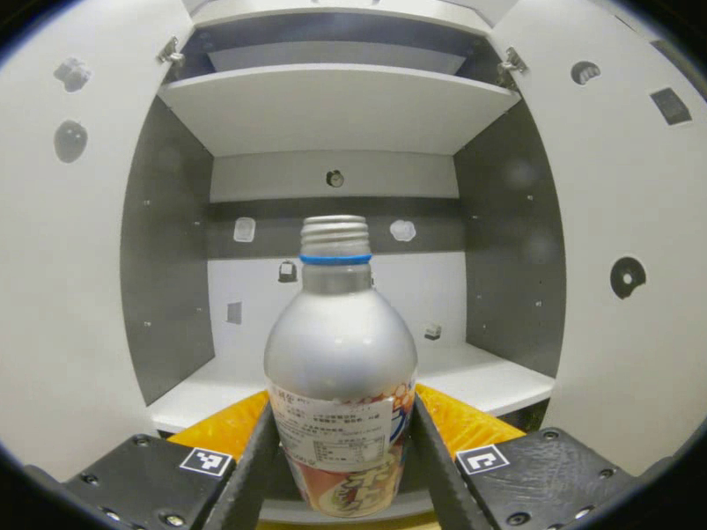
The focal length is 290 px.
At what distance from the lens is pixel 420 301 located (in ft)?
1.628

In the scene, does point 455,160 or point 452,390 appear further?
point 455,160

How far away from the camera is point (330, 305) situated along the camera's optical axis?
95 millimetres

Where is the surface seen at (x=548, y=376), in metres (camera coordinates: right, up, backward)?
(0.245, -0.158, -0.263)

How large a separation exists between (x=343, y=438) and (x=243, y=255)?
1.410 ft

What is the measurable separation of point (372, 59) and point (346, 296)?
514 mm

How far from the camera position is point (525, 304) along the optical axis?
13.05 inches

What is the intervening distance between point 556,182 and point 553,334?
0.663 feet

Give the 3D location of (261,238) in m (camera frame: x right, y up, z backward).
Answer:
(-0.159, 0.052, -0.464)

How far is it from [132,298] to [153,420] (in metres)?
0.146

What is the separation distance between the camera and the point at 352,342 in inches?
3.46

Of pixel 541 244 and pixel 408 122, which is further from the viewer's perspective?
pixel 408 122

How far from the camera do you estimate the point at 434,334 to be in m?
0.498

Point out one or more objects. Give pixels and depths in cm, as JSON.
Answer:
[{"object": "bottle", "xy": [340, 363], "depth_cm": 8.4}]

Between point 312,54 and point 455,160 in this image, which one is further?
point 455,160

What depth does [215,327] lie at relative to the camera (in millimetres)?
449

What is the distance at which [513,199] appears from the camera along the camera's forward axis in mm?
347

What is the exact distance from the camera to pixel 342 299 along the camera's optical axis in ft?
0.317
